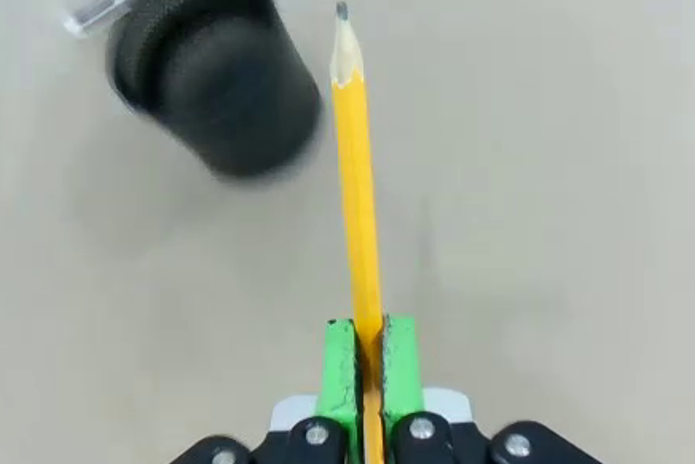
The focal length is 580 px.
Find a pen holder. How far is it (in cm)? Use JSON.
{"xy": [215, 42], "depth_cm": 28.8}
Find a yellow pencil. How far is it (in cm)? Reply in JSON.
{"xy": [365, 305], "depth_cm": 14.2}
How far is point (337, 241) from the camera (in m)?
0.32
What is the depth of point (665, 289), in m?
0.29
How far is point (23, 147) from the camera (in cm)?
35.3
